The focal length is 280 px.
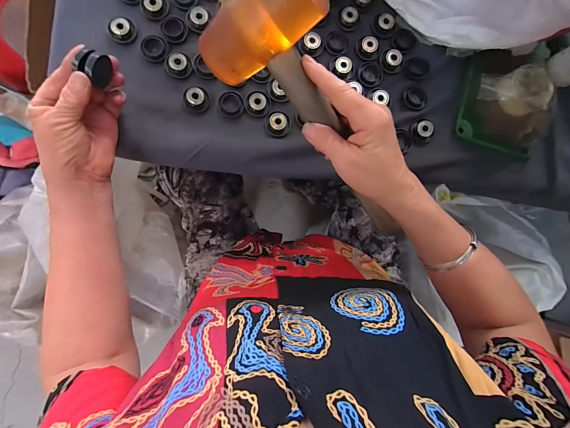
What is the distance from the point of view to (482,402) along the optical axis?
19.9cm

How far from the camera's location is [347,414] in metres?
0.178

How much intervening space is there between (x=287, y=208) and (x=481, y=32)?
1.980 ft

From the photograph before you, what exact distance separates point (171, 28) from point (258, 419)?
425 mm

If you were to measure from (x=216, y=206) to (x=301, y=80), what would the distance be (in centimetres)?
25.2

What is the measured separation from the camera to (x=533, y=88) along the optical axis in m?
0.350

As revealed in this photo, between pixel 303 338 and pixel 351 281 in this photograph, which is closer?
pixel 303 338

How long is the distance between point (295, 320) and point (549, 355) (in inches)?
8.88

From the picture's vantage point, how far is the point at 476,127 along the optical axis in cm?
38.1

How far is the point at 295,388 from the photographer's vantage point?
7.34 inches

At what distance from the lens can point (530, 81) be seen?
1.153ft

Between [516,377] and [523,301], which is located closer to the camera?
[516,377]

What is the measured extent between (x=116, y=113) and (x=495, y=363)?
0.471 metres

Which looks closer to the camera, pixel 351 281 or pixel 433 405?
pixel 433 405

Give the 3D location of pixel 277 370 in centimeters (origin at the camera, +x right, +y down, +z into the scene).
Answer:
(-0.5, 11.4, 20.5)

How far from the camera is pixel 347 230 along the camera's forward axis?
484mm

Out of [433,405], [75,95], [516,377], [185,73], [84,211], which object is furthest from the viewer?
[185,73]

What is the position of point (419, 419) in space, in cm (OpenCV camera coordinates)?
(8.4, 12.8, 17.5)

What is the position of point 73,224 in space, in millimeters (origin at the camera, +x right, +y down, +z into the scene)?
(-221, 11, 292)

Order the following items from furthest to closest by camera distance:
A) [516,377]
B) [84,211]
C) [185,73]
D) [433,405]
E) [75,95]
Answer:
[185,73] > [84,211] > [75,95] > [516,377] > [433,405]

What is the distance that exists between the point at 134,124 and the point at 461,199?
64.4 cm

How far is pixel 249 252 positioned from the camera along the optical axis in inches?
17.17

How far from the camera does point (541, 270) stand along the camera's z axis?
1.705ft
